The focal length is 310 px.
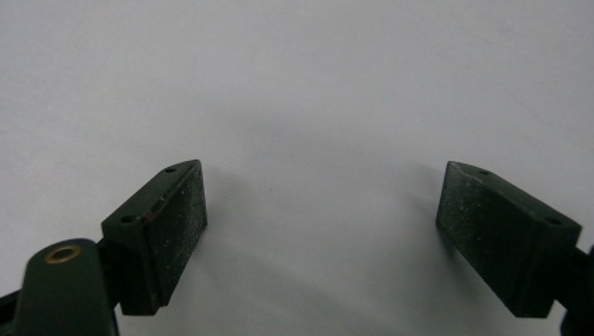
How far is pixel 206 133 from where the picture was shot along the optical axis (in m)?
0.120

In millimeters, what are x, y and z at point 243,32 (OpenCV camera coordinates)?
(-25, -64, 144)

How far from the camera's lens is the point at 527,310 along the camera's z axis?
0.065 meters

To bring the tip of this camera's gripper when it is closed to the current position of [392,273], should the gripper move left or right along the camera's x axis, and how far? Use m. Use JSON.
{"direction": "right", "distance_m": 0.025}

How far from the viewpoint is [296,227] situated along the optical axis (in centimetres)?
11.1

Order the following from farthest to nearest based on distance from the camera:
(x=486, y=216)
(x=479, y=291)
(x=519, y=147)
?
(x=519, y=147), (x=479, y=291), (x=486, y=216)

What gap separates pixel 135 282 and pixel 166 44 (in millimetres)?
114

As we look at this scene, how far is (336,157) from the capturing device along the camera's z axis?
12.2 cm

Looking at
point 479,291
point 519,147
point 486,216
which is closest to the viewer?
point 486,216

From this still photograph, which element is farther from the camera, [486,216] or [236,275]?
[236,275]

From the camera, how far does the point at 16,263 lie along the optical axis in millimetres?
86

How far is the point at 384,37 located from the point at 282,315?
0.427 feet

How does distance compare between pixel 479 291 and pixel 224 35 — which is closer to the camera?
pixel 479 291

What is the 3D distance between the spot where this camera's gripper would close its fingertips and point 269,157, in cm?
2.3

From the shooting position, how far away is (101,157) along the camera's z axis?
115 millimetres

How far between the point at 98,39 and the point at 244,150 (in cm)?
9.0

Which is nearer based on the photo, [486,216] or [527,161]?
[486,216]

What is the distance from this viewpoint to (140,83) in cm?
13.0

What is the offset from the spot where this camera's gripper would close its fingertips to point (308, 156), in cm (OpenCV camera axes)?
(-0.4, -1.1, 0.9)

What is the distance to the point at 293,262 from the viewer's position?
106mm

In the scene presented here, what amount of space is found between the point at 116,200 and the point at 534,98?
0.180m

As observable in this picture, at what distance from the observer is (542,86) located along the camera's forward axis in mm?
140

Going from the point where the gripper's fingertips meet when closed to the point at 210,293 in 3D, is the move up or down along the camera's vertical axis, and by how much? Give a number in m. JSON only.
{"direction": "down", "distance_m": 0.034}

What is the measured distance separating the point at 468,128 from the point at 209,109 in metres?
0.109

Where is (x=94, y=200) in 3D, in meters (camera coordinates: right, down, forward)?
(-0.072, 0.012, 0.108)

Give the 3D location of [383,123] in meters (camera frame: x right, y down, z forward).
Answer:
(0.036, -0.018, 0.128)

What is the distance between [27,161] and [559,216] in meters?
0.160
